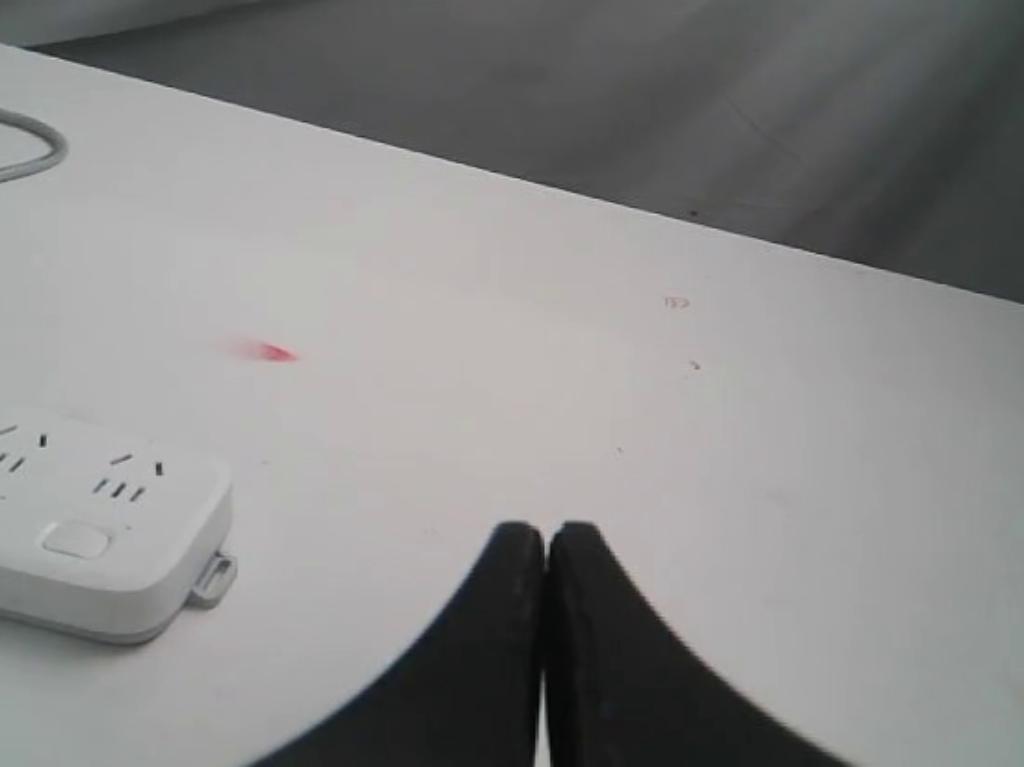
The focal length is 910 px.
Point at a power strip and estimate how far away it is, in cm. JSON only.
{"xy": [86, 530], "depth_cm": 29.0}
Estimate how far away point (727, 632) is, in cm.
35.1
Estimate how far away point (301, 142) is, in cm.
65.4
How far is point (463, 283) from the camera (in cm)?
53.6
